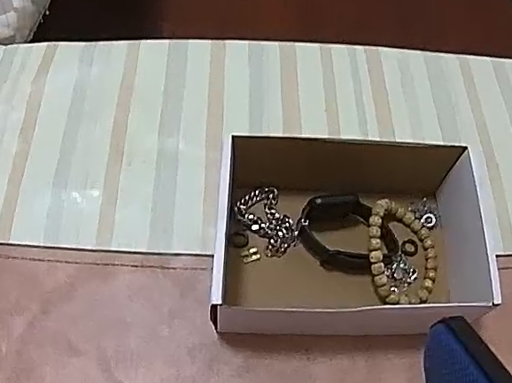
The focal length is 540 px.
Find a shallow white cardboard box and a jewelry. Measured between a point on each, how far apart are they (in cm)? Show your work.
Shallow white cardboard box: pixel (468, 254), depth ~ 34.7 cm
Jewelry: pixel (281, 233), depth ~ 40.2 cm
Offset across the image ~ 12.9 cm
Depth offset = 40.2 - 34.7 = 5.5 cm
Straight-line distance = sqrt(offset across the image**2 + depth offset**2) = sqrt(12.9**2 + 5.5**2) = 14.0 cm
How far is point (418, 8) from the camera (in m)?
1.17
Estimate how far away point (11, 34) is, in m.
0.55
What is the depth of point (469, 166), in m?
0.35
